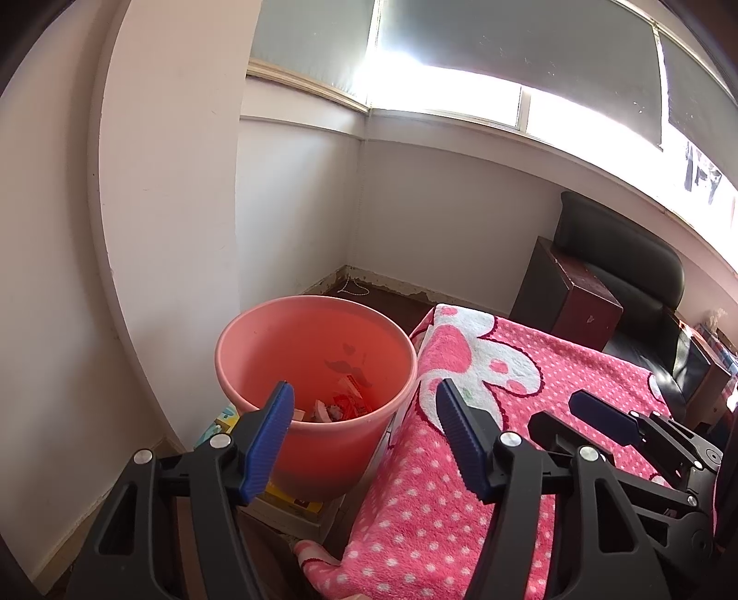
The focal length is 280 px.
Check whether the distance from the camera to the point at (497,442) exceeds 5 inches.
Nope
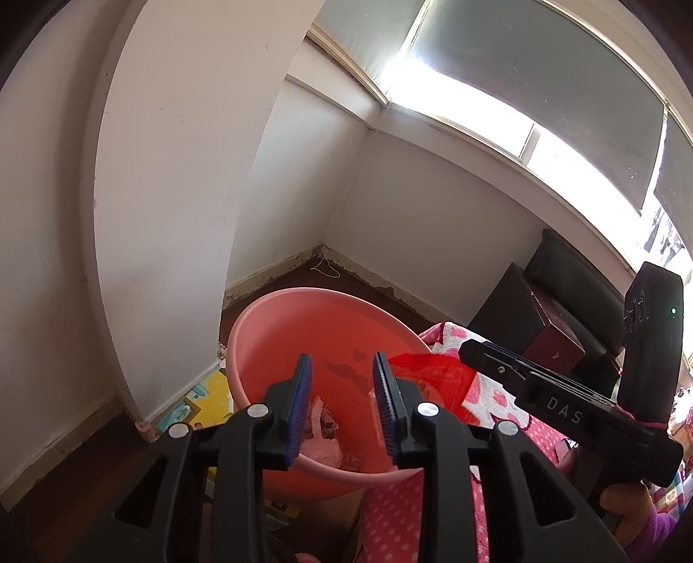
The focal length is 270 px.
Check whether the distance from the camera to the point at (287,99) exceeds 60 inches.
Nope
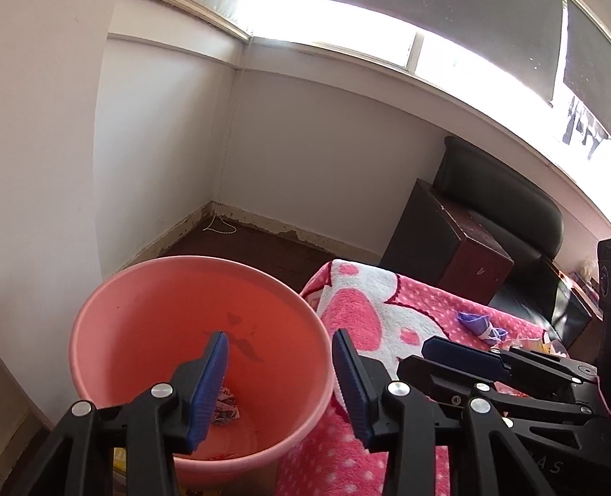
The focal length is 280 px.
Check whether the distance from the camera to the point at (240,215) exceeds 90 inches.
Nope
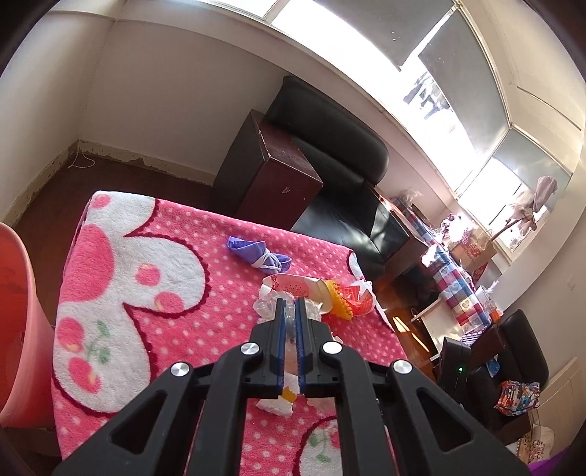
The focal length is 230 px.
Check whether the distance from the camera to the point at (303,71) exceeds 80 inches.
Nope
